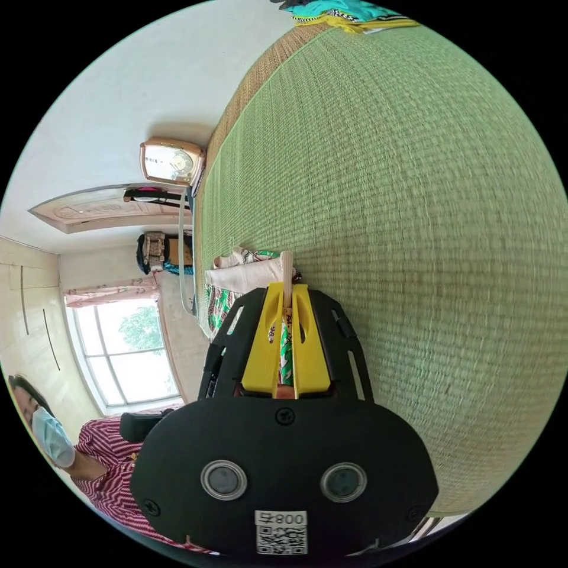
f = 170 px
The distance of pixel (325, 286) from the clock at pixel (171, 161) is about ninety-four centimetres.
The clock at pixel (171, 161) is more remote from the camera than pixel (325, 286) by forty centimetres.
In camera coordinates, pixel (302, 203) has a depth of fifteen centimetres.
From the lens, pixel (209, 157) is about fifty centimetres away.
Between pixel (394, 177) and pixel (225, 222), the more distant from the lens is pixel (225, 222).
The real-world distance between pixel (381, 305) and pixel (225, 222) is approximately thirty-six centimetres.
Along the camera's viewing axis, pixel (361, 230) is eleven centimetres out.
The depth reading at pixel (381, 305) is ten centimetres.
